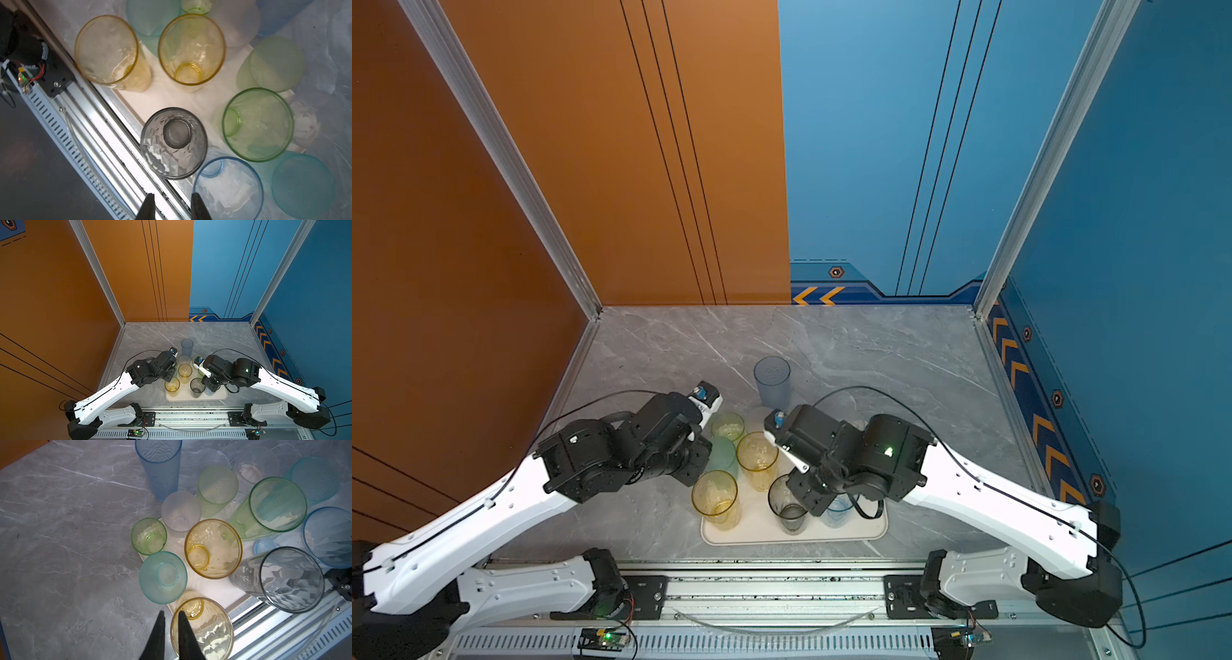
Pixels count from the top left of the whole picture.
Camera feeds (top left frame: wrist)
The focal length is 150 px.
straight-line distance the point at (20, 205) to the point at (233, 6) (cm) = 56.8
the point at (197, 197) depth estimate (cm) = 8.4
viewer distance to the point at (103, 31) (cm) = 21.2
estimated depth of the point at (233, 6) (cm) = 22.7
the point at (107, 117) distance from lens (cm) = 33.9
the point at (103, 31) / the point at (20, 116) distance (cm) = 31.4
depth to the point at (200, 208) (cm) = 7.7
